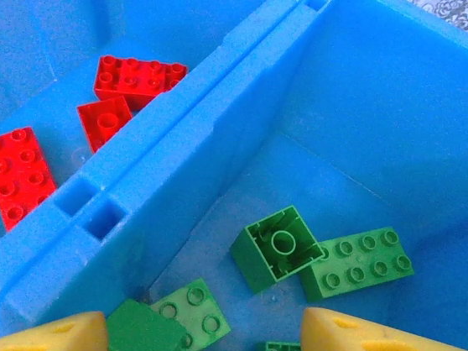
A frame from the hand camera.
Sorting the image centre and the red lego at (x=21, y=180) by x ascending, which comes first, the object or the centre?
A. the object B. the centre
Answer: A
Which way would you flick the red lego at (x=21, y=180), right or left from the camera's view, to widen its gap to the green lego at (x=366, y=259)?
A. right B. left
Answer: B
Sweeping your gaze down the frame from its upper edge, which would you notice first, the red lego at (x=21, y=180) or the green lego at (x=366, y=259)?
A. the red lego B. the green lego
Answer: A
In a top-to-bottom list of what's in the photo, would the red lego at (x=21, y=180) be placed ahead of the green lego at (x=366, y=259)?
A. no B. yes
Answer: B
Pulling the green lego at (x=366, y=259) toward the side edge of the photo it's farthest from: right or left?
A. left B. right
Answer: A
